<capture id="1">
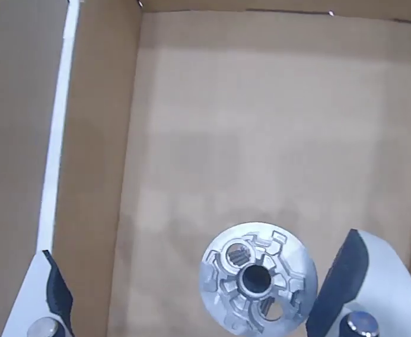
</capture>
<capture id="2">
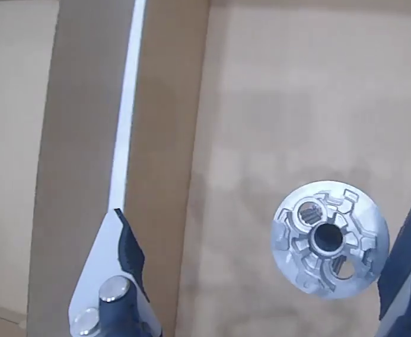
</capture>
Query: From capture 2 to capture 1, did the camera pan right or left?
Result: right
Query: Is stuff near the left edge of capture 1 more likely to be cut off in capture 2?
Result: no
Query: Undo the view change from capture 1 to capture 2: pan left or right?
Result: right
